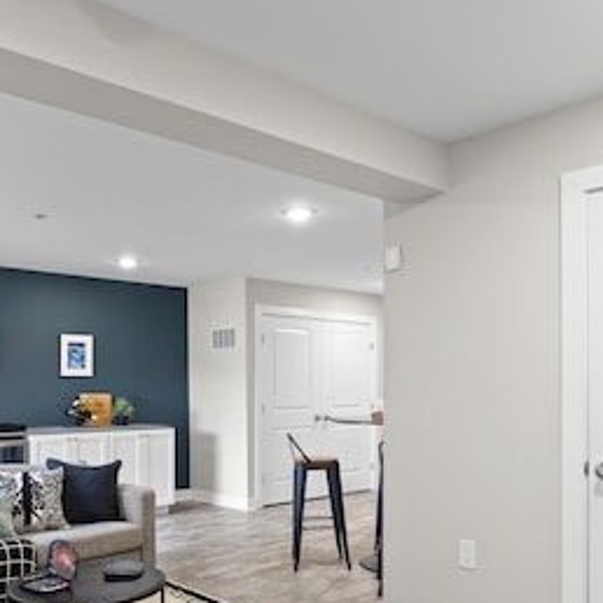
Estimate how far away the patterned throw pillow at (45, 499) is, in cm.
426.2
